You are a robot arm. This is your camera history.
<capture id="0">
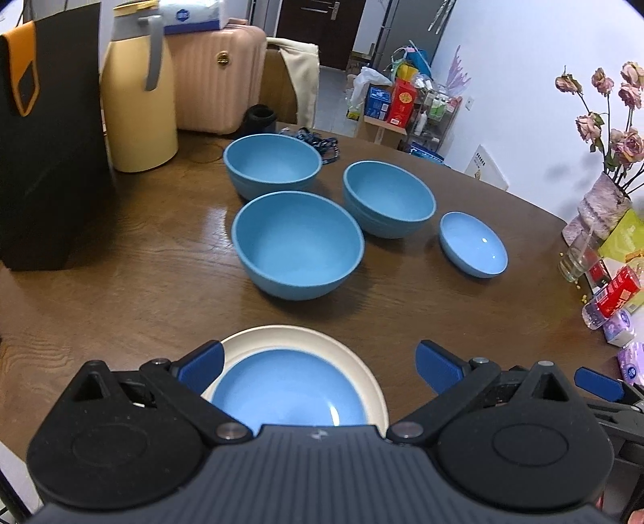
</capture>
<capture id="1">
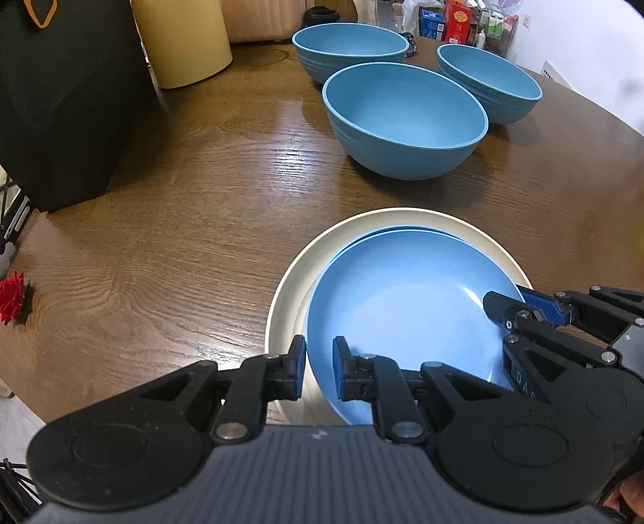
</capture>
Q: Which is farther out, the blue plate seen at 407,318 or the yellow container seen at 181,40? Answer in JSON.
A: {"answer": "yellow container"}
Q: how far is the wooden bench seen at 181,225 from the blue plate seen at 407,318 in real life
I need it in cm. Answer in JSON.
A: {"answer_cm": 20.6}
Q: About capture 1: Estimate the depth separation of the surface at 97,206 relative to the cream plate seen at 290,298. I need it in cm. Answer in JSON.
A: {"answer_cm": 7.7}
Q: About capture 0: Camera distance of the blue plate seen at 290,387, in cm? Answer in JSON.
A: {"answer_cm": 28.0}
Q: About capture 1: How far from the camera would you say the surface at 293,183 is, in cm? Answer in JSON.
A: {"answer_cm": 26.5}
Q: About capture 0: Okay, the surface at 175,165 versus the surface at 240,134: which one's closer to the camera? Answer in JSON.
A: {"answer": "surface at 175,165"}
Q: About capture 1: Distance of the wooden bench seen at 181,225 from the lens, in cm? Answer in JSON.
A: {"answer_cm": 25.0}
